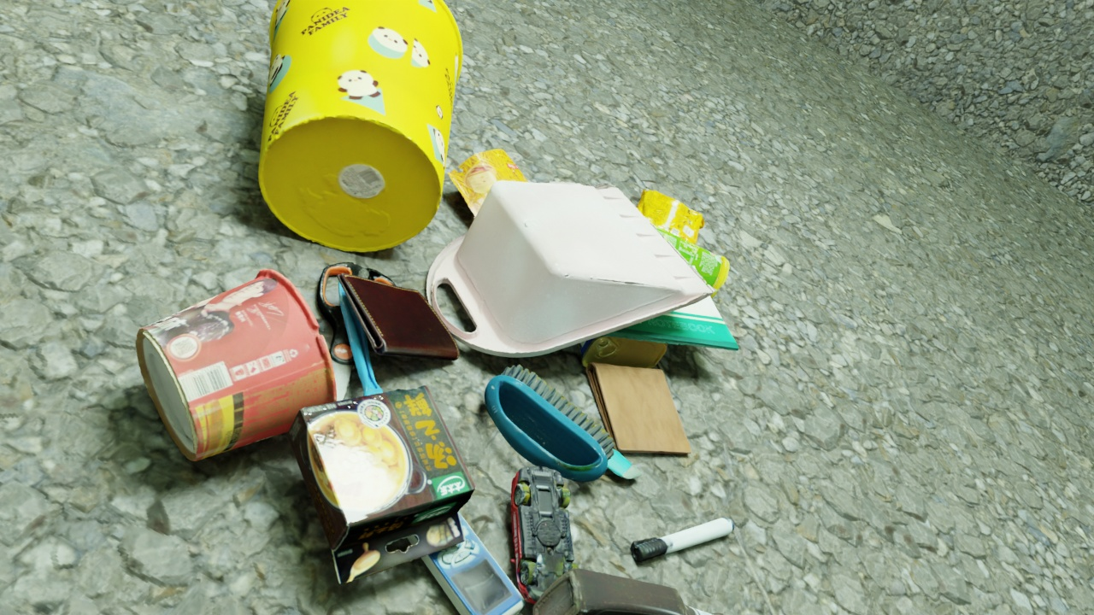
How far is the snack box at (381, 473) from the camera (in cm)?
61.2
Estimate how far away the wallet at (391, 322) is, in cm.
77.5
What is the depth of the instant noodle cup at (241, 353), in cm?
62.1
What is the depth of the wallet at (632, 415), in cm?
87.4
